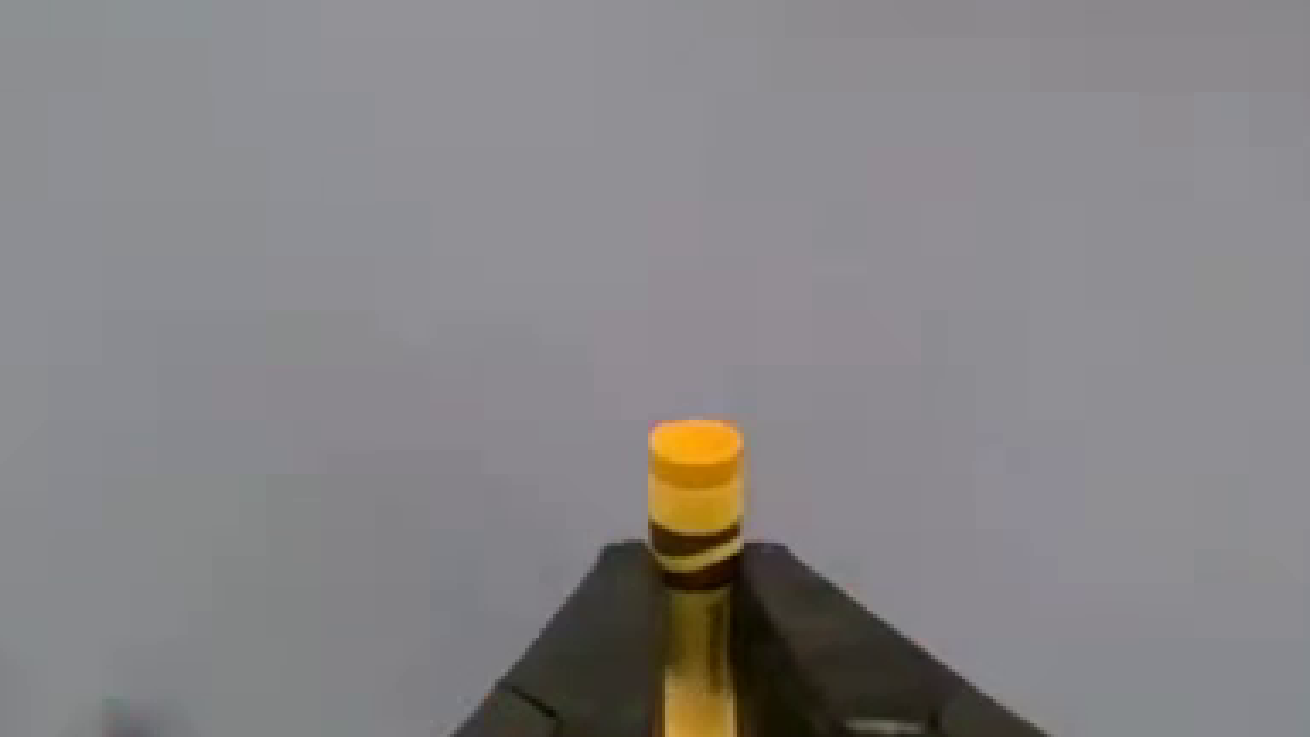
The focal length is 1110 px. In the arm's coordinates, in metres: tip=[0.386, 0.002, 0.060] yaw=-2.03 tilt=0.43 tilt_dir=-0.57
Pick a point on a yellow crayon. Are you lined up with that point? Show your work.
Yellow crayon: at (690, 557)
Going straight down, the gripper lands at: (638, 576)
Error right in the image ≈ -0.002 m
Error up in the image ≈ 0.007 m
Image right, in the arm's axes = (cos(yaw), sin(yaw)) = (cos(-2.03), sin(-2.03)) = (-0.443, -0.896)
Image up, in the arm's axes = (-sin(yaw), cos(yaw)) = (0.896, -0.443)
Move = error right × image right + error up × image up = -0.002 × (-0.443, -0.896) + 0.007 × (0.896, -0.443) = (0.007, -0.001) m
Target = tip + move = (0.386, 0.002) + (0.007, -0.001) = (0.393, 0.001) m
Distance to move = √(0.007² + (-0.001)²) = 0.007 m
Lined up (within 0.02 m)? 0.007 < 0.02, so yes
